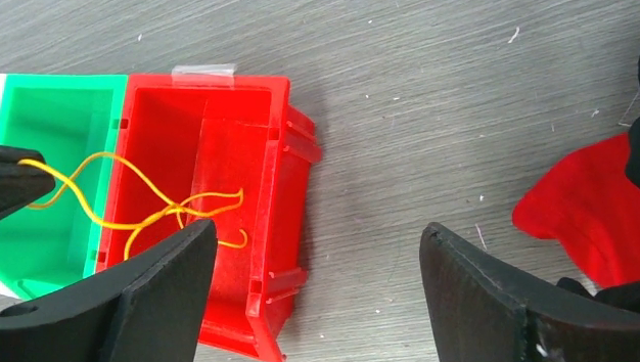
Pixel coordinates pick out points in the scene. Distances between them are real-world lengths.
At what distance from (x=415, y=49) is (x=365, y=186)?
0.344 ft

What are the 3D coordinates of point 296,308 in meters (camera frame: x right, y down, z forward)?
(-0.017, 0.093, 0.323)

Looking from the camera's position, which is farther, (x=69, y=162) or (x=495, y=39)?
(x=69, y=162)

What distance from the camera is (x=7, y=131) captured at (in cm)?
33.6

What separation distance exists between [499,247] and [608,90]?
0.12 m

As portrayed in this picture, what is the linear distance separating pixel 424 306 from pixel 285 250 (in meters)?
0.10

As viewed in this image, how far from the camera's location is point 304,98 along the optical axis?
1.121 feet

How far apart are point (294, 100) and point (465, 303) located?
263mm

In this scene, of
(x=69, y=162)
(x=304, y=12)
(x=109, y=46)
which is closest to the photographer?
(x=304, y=12)

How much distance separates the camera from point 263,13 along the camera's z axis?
0.36 metres

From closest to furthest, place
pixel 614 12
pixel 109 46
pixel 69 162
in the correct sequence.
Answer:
pixel 614 12 < pixel 69 162 < pixel 109 46

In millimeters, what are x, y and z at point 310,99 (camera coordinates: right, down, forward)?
(-7, -62, 340)

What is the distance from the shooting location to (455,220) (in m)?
0.29

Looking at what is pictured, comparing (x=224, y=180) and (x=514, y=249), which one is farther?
(x=224, y=180)

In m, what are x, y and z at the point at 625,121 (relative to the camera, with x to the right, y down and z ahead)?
(0.188, -0.037, 0.267)

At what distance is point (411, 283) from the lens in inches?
11.76

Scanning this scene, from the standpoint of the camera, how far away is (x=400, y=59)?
12.58 inches

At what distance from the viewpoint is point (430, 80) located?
1.019 feet

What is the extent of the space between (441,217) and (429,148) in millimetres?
48

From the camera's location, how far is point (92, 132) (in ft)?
1.32

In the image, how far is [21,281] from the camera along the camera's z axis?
353 mm

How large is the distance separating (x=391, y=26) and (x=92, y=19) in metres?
0.29
